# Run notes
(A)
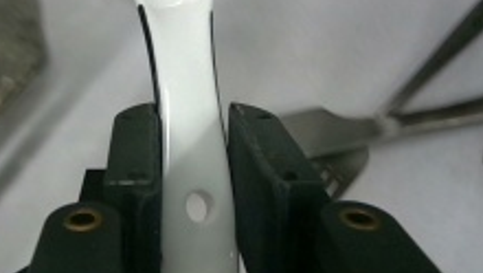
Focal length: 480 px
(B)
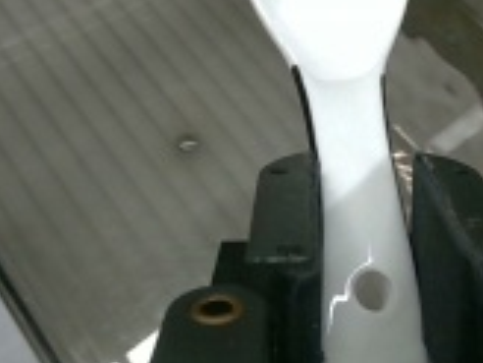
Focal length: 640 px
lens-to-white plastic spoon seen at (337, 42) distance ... 104 millimetres.
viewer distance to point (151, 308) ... 218 millimetres.
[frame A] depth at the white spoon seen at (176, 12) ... 98 millimetres.
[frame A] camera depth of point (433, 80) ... 258 millimetres.
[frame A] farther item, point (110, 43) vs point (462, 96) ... Point (462, 96).
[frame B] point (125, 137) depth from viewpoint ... 248 millimetres.
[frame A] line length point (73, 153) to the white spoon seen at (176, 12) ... 119 millimetres.
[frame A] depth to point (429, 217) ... 230 millimetres.
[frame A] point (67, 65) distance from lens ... 209 millimetres.
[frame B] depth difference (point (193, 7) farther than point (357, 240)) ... 182 millimetres.
